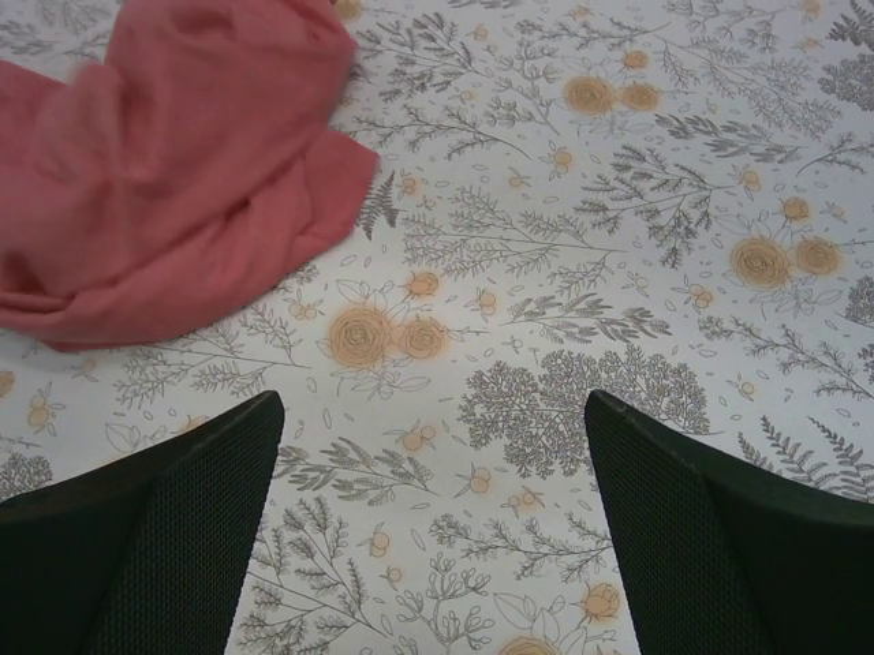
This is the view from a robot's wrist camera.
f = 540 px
lateral correction for the cloth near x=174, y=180: left
forward reach from the gripper tips to the cloth: 21.8 centimetres
